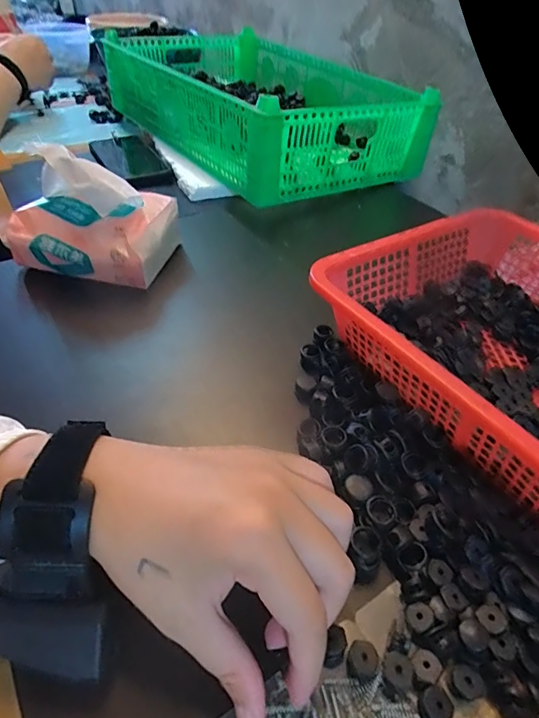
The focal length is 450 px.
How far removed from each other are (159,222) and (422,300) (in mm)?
254

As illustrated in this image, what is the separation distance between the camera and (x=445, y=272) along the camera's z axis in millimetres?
409

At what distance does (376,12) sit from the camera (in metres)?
0.673

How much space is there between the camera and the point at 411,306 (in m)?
0.383

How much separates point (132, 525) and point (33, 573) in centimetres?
5.7

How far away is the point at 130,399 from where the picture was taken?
12.67 inches

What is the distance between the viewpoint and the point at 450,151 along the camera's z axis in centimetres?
65.7

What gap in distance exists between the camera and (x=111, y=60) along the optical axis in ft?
2.392

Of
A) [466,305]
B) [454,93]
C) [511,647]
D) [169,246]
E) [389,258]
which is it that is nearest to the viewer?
[511,647]

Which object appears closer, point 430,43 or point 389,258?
point 389,258

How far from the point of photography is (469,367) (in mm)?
327

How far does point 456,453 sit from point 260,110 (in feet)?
1.261

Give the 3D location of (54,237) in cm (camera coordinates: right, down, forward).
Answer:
(-19.1, -10.8, 39.6)

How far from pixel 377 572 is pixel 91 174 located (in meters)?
0.367

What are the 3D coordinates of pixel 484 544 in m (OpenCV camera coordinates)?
(0.113, 0.098, 0.235)

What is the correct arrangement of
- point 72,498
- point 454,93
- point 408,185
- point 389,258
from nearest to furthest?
point 72,498
point 389,258
point 454,93
point 408,185

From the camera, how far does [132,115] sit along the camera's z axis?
2.481ft

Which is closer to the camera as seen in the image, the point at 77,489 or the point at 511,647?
the point at 77,489

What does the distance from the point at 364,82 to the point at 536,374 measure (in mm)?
559

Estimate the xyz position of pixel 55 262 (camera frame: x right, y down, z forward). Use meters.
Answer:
(-0.200, -0.090, 0.417)

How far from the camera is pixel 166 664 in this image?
0.206 m

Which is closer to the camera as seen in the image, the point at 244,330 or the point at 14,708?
the point at 14,708

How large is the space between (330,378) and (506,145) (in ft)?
1.523
